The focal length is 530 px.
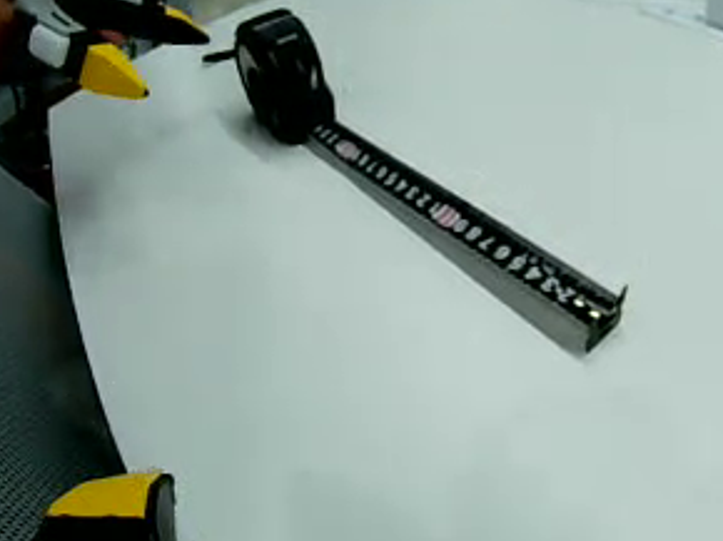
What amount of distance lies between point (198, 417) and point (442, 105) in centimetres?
25.9

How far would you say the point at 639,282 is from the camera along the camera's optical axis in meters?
0.22

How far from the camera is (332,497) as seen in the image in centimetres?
18.6

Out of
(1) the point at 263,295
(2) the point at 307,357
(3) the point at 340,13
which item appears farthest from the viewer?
(3) the point at 340,13

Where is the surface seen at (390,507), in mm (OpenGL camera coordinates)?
(7, -86, -179)

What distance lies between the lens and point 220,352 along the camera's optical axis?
0.24m

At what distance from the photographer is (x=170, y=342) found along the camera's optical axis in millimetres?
252

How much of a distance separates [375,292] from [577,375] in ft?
0.33

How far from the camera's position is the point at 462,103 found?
13.94 inches

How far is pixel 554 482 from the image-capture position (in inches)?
6.75

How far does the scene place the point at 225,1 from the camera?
2.76m

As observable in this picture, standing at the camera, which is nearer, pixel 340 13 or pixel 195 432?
pixel 195 432

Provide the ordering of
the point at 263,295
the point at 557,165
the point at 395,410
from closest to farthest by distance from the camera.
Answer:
the point at 395,410, the point at 263,295, the point at 557,165

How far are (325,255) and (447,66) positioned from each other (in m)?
0.22

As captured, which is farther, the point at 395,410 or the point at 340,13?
the point at 340,13

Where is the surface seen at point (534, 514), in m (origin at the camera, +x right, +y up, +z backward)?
(0.056, -0.088, -0.165)

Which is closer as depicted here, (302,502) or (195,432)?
(302,502)

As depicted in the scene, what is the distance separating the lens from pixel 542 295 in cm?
21.5

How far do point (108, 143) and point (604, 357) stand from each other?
16.98 inches

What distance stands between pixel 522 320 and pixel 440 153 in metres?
0.14

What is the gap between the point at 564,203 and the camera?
0.879 feet

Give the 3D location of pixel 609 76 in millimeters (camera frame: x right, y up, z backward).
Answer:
(187, 150, -354)

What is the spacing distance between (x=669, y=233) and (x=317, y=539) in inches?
8.65
